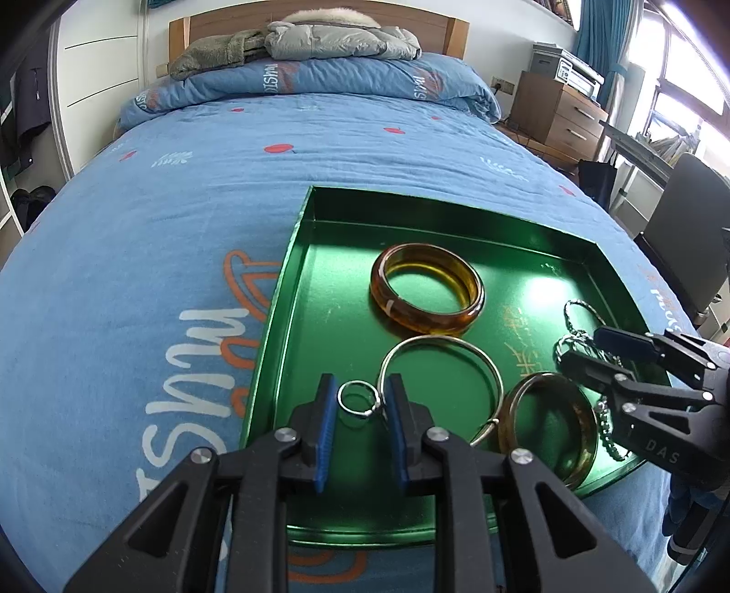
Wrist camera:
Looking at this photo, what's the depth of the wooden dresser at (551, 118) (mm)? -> 1001 mm or so.
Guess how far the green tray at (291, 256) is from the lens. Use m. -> The camera is 0.151 m from the green tray at (291, 256).
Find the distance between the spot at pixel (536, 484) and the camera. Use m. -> It's about 0.050 m away.
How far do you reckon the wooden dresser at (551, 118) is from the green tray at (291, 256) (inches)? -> That's roughly 67.1 in.
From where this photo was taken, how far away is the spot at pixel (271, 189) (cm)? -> Estimated at 25.6 cm.
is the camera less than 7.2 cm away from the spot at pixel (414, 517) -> no
